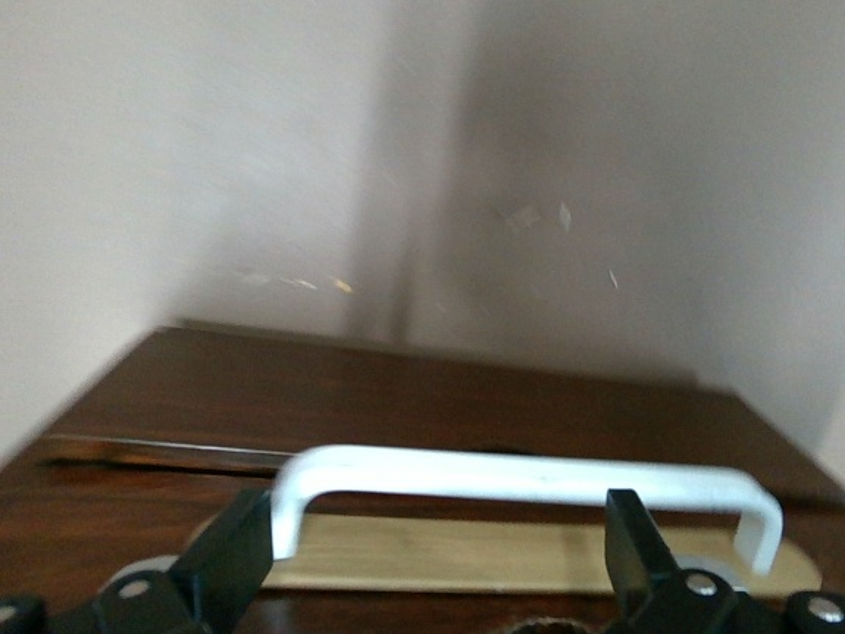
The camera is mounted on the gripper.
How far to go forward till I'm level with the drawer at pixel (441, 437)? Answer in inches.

2.9 in

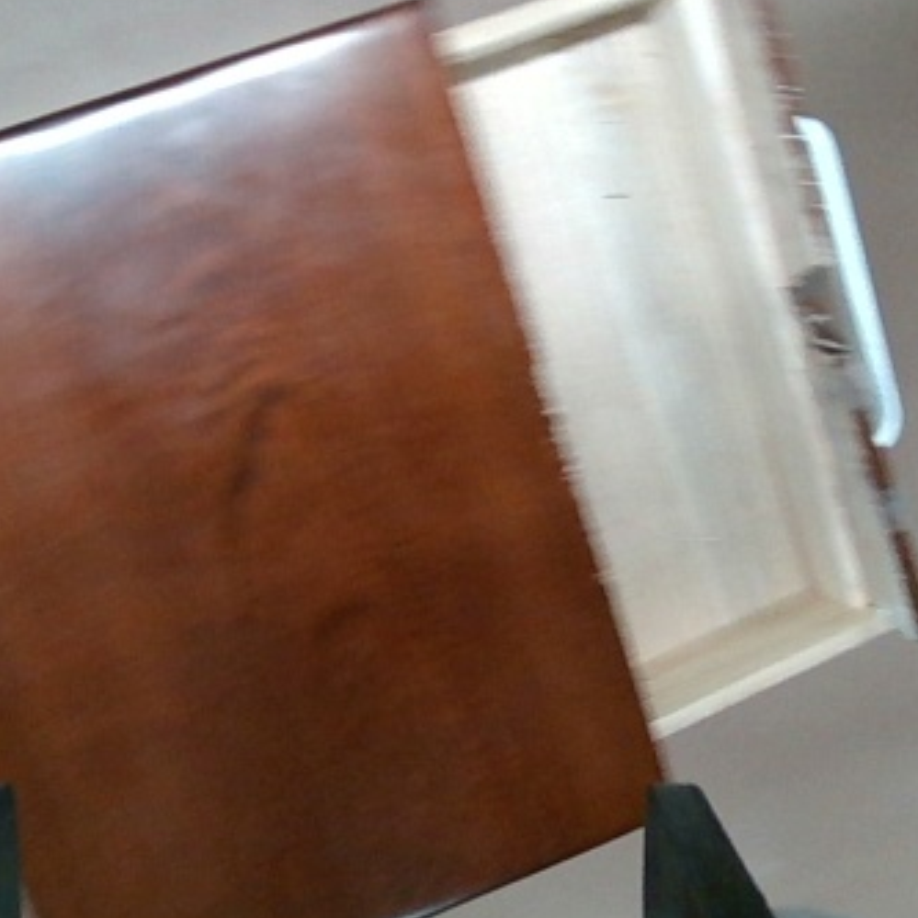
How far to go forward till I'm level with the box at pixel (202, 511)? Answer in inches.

9.1 in

